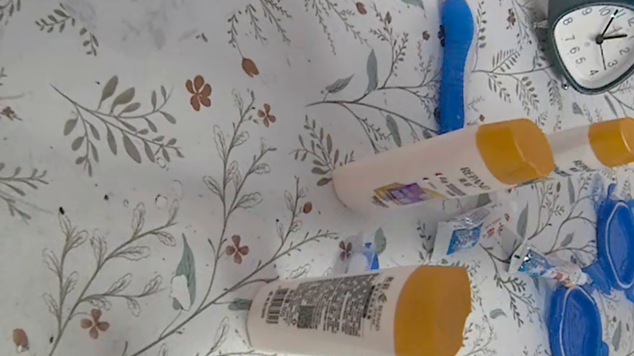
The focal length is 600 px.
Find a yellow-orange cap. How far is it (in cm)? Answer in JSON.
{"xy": [512, 144], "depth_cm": 28.3}
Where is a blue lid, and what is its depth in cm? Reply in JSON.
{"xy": [572, 312], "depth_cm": 52.2}
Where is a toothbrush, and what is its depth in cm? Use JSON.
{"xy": [458, 16], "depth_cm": 43.3}
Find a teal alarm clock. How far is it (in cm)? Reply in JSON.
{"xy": [614, 23], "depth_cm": 50.7}
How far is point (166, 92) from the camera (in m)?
0.30
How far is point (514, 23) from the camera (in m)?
0.50
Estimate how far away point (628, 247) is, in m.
0.59
